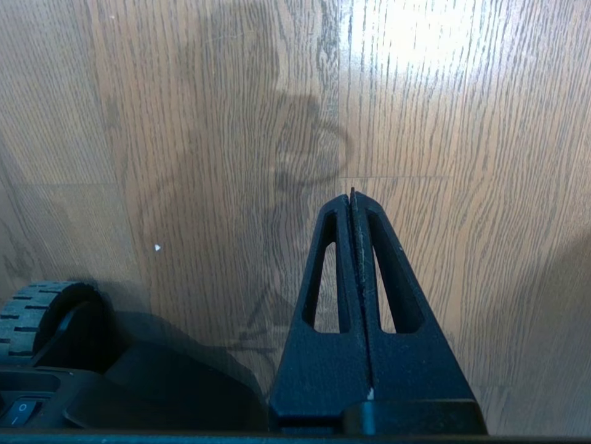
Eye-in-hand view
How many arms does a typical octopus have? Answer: Eight arms
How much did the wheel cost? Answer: Can't tell from the photo
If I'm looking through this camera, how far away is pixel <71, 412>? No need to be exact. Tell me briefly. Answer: About 312 mm from the camera.
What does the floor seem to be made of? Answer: Wood or wood-look laminate
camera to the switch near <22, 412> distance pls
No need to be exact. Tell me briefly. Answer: Roughly 327 mm.
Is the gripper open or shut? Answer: The gripper is shut.
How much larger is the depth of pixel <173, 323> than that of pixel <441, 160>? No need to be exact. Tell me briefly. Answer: Estimated 118 mm.
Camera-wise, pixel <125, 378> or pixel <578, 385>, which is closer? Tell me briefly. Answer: Should be pixel <125, 378>.
